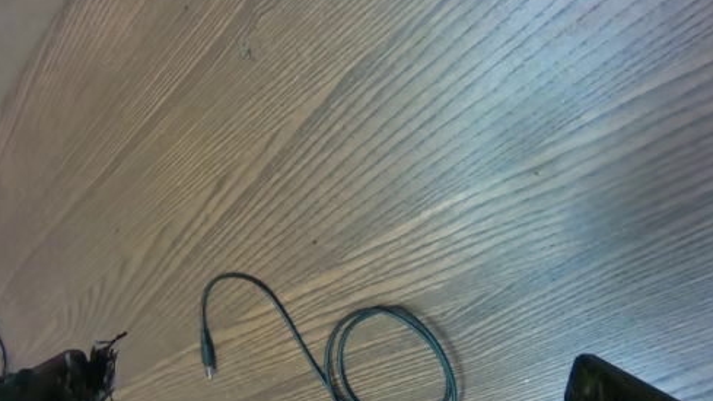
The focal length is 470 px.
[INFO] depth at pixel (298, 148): 38.8 cm
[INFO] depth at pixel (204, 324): 47.6 cm
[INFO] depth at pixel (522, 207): 32.0 cm
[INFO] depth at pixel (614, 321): 30.9 cm
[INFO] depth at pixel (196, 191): 44.8 cm
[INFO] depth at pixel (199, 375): 49.6 cm
